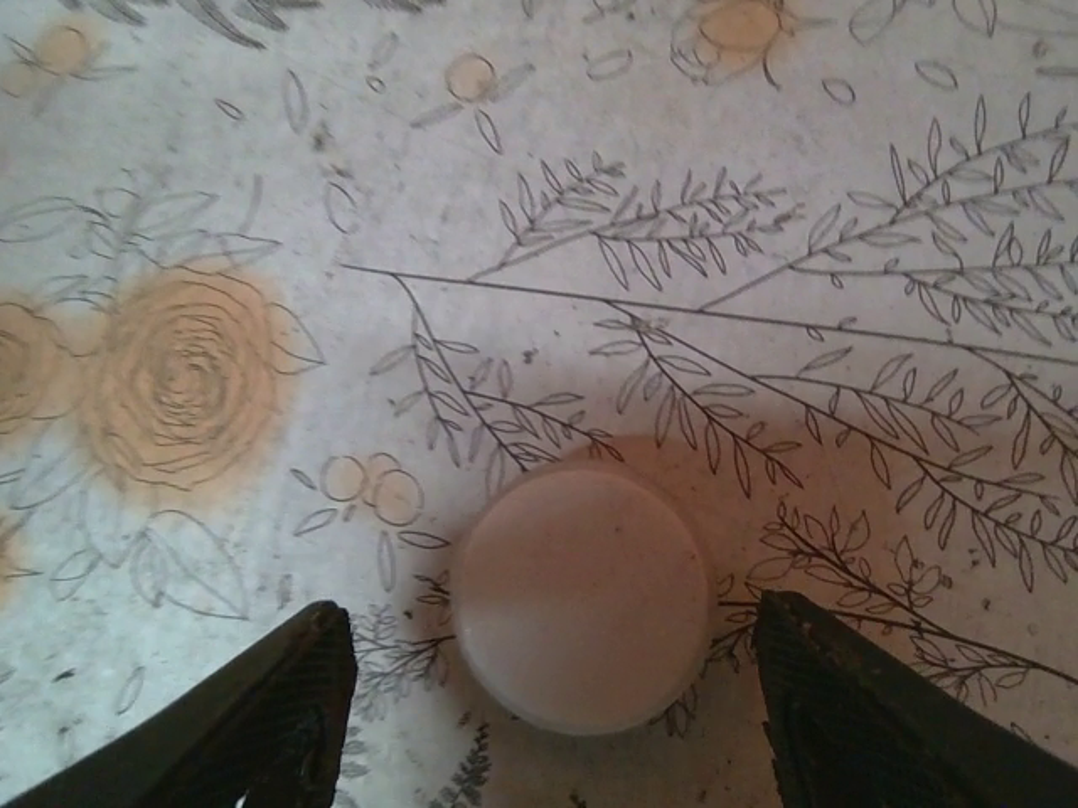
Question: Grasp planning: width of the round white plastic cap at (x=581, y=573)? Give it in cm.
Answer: The real-world width of the round white plastic cap at (x=581, y=573) is close to 3.7 cm.

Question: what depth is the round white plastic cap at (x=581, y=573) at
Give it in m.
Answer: The camera sees the round white plastic cap at (x=581, y=573) at a depth of 0.093 m.

